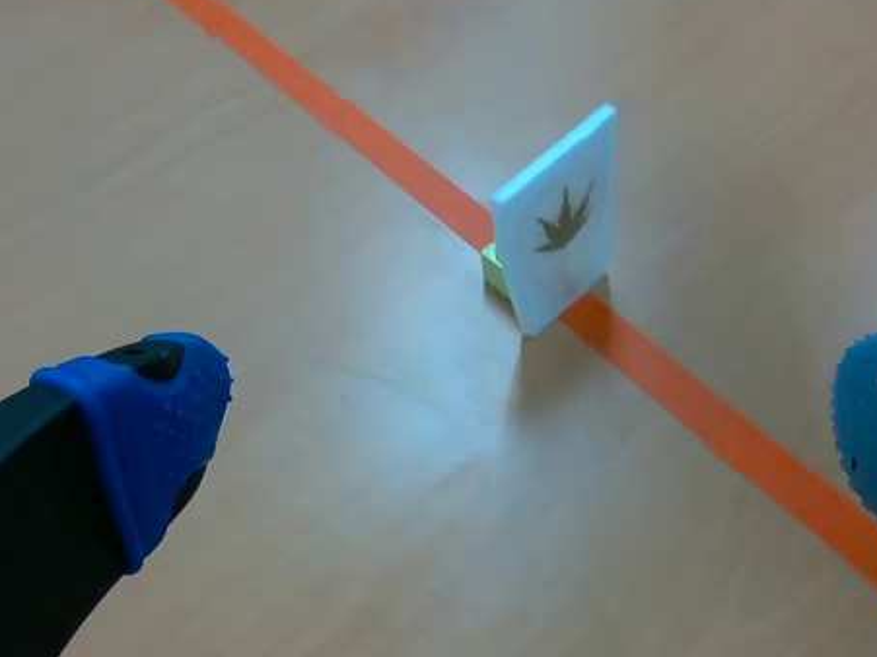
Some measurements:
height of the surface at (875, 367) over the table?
around 19.0 centimetres
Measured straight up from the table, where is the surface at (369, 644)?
around 0.0 centimetres
